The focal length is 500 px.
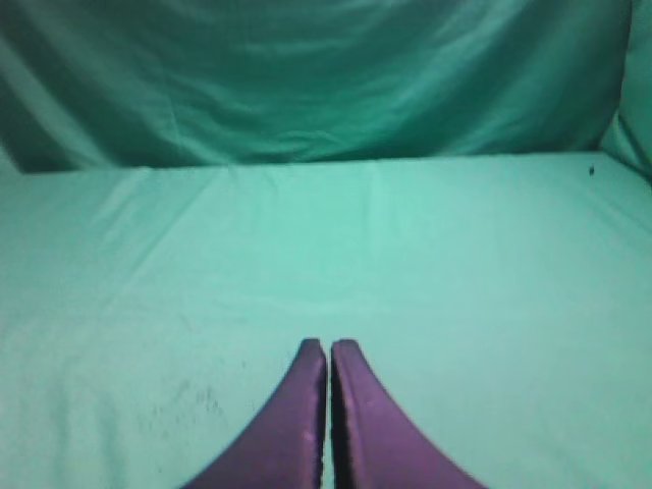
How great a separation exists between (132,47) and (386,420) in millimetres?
756

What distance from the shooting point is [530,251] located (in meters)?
0.466

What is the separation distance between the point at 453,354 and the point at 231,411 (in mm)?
161

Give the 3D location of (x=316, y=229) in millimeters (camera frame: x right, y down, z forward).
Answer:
(-13, 4, 550)

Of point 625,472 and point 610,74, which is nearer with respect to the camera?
point 625,472

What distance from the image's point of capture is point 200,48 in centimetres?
70.1

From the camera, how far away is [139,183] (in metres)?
0.730

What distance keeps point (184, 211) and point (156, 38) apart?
265mm

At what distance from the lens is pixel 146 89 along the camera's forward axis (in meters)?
0.749

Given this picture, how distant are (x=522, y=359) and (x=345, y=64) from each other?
0.459 m

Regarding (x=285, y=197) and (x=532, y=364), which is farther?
(x=285, y=197)

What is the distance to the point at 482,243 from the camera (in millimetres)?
486

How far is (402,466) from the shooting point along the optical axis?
6.8 centimetres

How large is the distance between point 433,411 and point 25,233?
21.32 inches

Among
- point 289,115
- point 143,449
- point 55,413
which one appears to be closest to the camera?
point 143,449

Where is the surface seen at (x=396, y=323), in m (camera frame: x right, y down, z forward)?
(0.055, 0.077, 0.399)

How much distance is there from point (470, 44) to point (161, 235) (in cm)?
44.4

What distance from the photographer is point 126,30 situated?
2.319ft

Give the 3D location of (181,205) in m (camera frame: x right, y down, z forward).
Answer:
(-0.189, -0.027, 0.647)

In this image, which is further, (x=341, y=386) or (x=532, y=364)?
(x=532, y=364)

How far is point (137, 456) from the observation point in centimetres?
31.6

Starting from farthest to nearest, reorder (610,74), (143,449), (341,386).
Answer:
(610,74), (143,449), (341,386)

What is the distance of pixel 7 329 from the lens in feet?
1.455
